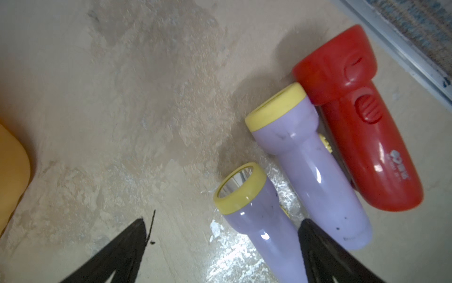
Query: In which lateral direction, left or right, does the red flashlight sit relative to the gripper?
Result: Right
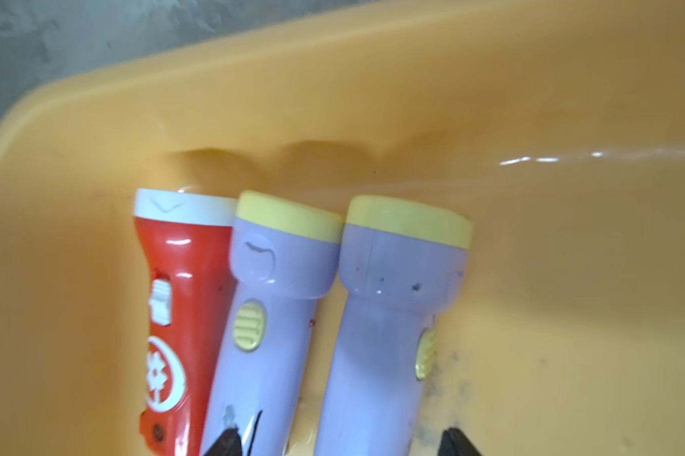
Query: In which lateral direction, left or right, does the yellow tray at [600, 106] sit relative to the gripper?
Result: Right
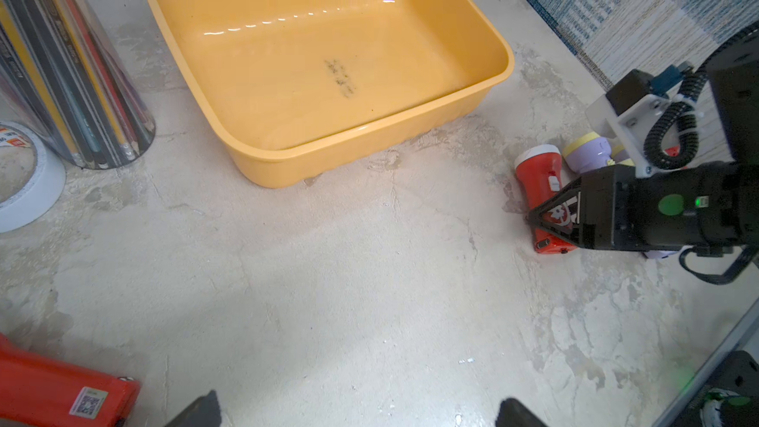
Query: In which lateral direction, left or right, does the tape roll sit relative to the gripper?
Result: Left
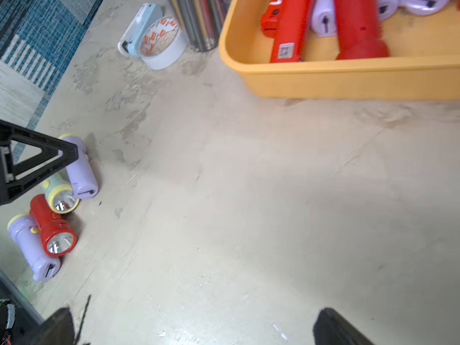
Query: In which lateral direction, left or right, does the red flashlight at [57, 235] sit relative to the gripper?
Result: Left
